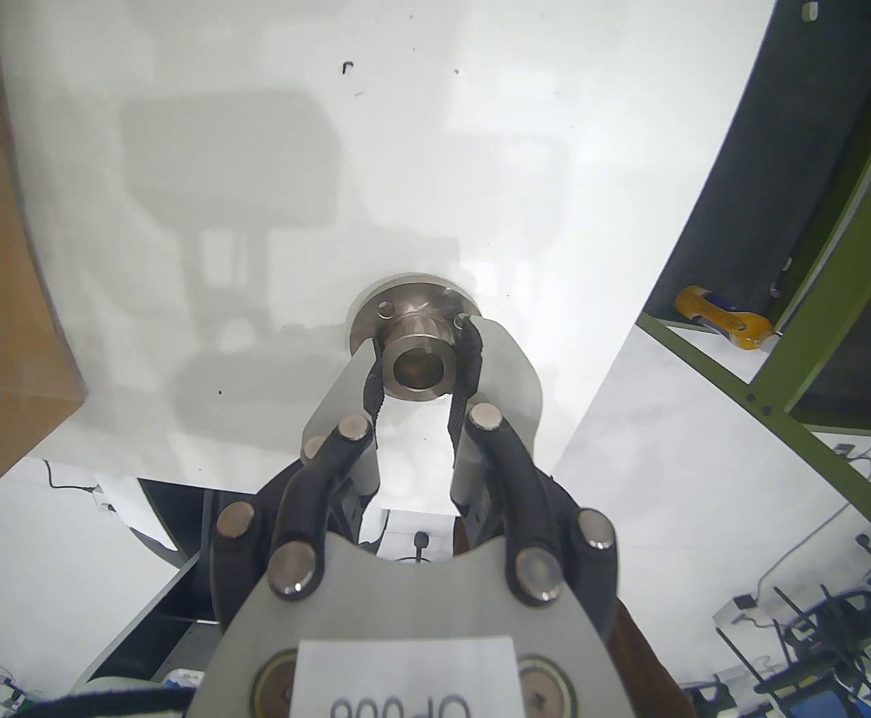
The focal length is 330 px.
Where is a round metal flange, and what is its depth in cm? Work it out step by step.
Location: (412, 313)
Opposite edges: (355, 315), (455, 352)
Span in the image = sqrt((455 - 355)^2 + (352 - 315)^2) = 107 px
Real span: about 4.3 cm
Depth = focal length * real span / span in the image = 330 * 4.3 / 107 = 13.3 cm
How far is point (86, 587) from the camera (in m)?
1.47
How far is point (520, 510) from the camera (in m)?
0.07
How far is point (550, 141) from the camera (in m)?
0.10
